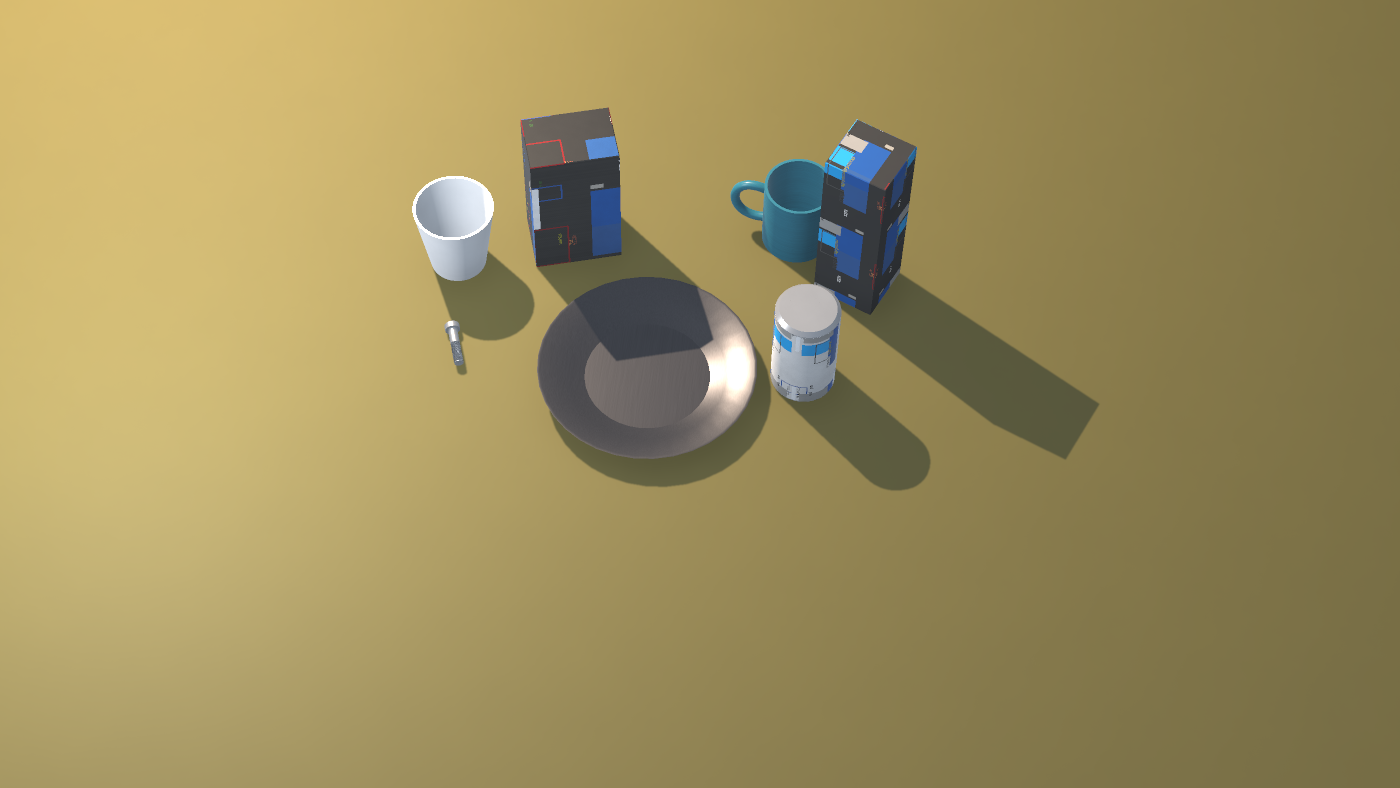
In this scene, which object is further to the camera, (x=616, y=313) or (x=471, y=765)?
(x=616, y=313)

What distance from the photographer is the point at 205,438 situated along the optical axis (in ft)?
8.23

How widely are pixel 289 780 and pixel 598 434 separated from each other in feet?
1.53

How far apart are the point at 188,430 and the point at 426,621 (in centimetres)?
33.4

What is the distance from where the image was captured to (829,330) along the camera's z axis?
2447 millimetres

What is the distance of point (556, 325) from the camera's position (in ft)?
8.42

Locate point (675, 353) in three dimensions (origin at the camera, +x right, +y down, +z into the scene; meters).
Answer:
(-0.025, -0.042, 2.569)

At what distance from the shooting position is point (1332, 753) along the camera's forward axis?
2.33m

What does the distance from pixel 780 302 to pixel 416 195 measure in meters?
0.41

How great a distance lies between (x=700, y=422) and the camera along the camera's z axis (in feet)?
8.25

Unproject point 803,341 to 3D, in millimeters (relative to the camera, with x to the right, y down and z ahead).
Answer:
(102, -52, 2449)

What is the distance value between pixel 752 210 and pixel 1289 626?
707mm

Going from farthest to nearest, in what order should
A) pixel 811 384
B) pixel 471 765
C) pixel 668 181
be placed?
1. pixel 668 181
2. pixel 811 384
3. pixel 471 765

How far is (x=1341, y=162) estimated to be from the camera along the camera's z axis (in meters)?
2.73

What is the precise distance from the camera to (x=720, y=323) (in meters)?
2.58

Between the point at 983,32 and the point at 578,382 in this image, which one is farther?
the point at 983,32

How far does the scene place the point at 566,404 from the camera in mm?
2519

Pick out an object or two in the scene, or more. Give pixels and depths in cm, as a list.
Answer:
- plate (647,367): 255.8 cm
- can (805,342): 245.0 cm
